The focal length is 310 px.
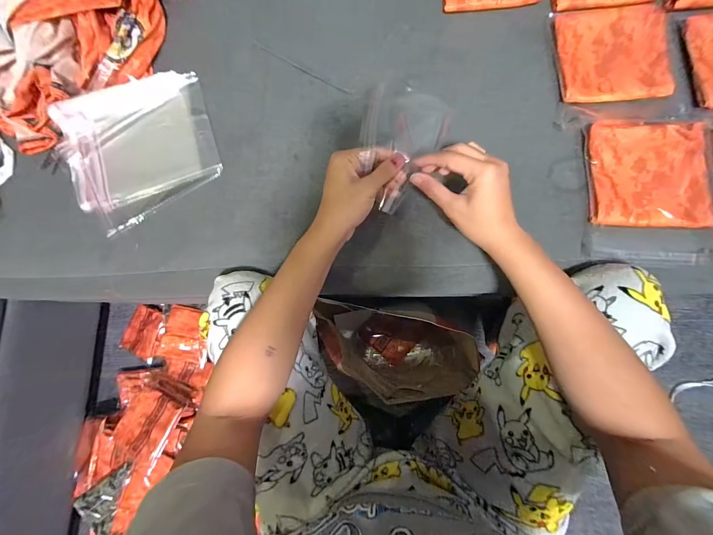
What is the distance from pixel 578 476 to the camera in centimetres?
32.5

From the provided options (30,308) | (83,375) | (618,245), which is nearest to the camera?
(618,245)

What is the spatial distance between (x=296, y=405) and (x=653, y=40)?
2.040 ft

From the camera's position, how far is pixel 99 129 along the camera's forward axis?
1.440ft

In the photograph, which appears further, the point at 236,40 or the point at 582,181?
the point at 236,40

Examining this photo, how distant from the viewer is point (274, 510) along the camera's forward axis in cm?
37.7

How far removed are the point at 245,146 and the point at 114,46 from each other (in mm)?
230

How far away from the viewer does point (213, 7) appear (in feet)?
1.510

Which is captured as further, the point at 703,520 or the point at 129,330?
the point at 129,330

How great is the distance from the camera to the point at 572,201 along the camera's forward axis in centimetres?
36.4

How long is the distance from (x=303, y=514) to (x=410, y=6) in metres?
0.669

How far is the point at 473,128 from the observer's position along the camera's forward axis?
0.391 m

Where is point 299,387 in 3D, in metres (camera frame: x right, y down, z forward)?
(-0.068, 0.143, 0.367)

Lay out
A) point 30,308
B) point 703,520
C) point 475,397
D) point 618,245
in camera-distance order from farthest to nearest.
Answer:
1. point 30,308
2. point 475,397
3. point 618,245
4. point 703,520

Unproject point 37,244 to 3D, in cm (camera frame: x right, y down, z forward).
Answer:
(-45.2, -3.2, 43.5)

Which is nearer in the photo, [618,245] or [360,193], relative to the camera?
[360,193]

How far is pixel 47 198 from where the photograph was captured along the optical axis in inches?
16.90

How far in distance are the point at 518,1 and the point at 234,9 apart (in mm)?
397

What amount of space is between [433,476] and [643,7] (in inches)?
25.06

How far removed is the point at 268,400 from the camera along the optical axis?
305 millimetres

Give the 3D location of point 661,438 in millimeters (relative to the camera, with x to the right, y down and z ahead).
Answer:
(242, 136, 244)

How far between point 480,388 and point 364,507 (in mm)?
216

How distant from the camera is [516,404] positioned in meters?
0.356
